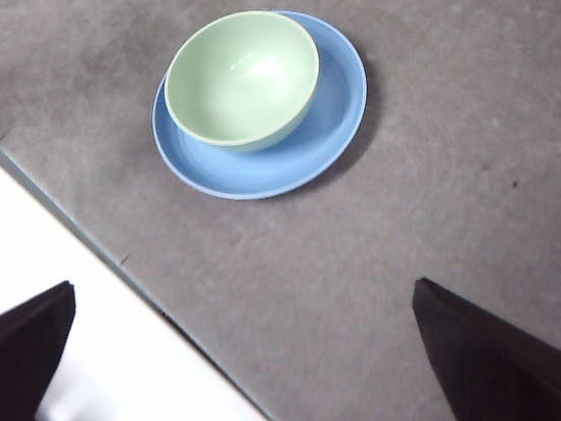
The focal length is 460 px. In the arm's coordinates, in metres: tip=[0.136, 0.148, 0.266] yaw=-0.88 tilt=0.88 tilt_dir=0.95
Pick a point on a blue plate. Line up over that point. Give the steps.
Blue plate: pixel (333, 113)
Where the gripper would land: (343, 374)
Error right in the image ≈ 0.012 m (measured parallel to the ground, though from here the point appears left of the landing spot)
Error up in the image ≈ 0.214 m
Image right, in the arm's axes = (cos(yaw), sin(yaw)) = (cos(-0.88), sin(-0.88)) = (0.637, -0.771)
Image up, in the arm's axes = (-sin(yaw), cos(yaw)) = (0.771, 0.637)
Move = error right × image right + error up × image up = 0.012 × (0.637, -0.771) + 0.214 × (0.771, 0.637) = (0.173, 0.127) m
Target = tip + move = (0.136, 0.148) + (0.173, 0.127) = (0.309, 0.275) m
Distance to move = √(0.173² + 0.127²) = 0.215 m
Lined up before the move (within 0.02 m)? 0.215 ≥ 0.02, so no
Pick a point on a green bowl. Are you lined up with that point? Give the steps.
Green bowl: pixel (241, 78)
Where the gripper would land: (343, 374)
Error right in the image ≈ -0.070 m
Error up in the image ≈ 0.263 m
Image right, in the arm's axes = (cos(yaw), sin(yaw)) = (cos(-0.88), sin(-0.88)) = (0.637, -0.771)
Image up, in the arm's axes = (-sin(yaw), cos(yaw)) = (0.771, 0.637)
Move = error right × image right + error up × image up = -0.070 × (0.637, -0.771) + 0.263 × (0.771, 0.637) = (0.158, 0.222) m
Target = tip + move = (0.136, 0.148) + (0.158, 0.222) = (0.294, 0.370) m
Distance to move = √(0.158² + 0.222²) = 0.272 m
Lined up (within 0.02 m)? 0.272 ≥ 0.02, so no
